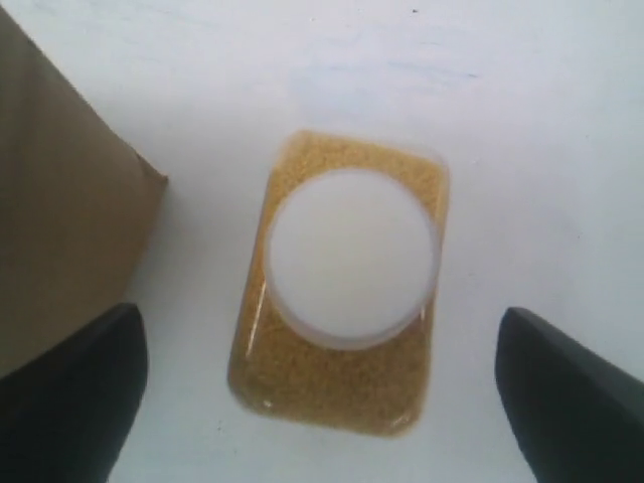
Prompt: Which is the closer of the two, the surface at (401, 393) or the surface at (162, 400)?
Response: the surface at (401, 393)

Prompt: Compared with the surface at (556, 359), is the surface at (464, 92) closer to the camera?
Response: no

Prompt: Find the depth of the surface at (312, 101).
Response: roughly 291 millimeters

